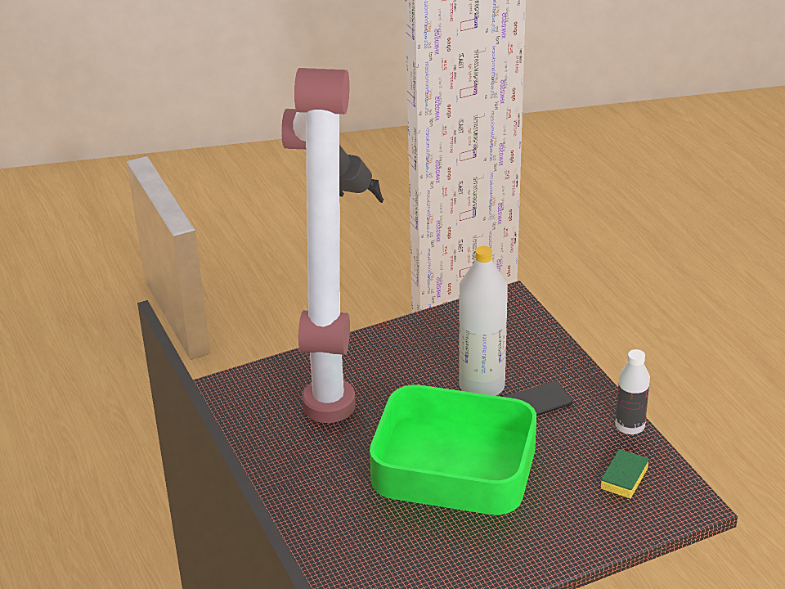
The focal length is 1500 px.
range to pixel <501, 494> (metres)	2.6
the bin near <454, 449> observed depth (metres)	2.7
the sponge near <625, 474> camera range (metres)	2.6
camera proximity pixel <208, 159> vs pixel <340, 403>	pixel <340, 403>
